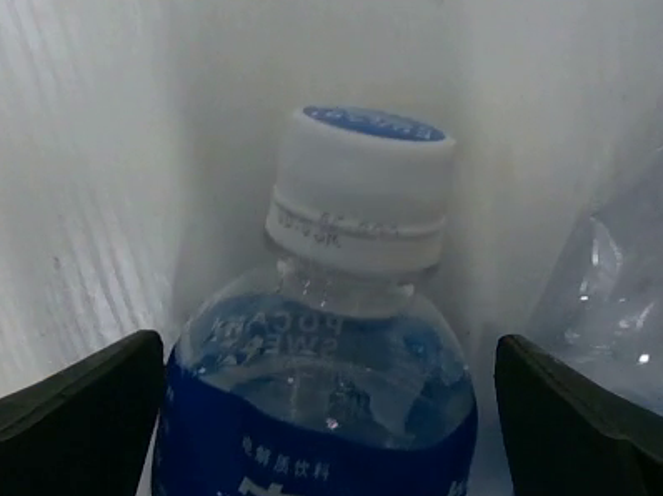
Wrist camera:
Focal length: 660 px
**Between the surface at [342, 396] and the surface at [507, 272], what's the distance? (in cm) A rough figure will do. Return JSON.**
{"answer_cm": 7}

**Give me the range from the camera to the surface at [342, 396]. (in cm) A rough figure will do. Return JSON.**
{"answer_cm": 10}

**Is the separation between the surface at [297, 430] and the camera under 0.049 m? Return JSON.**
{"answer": false}

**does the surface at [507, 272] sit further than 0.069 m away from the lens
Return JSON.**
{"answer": true}

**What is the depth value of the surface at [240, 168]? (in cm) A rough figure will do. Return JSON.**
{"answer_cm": 15}

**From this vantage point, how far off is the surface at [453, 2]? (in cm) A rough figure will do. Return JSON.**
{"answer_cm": 13}

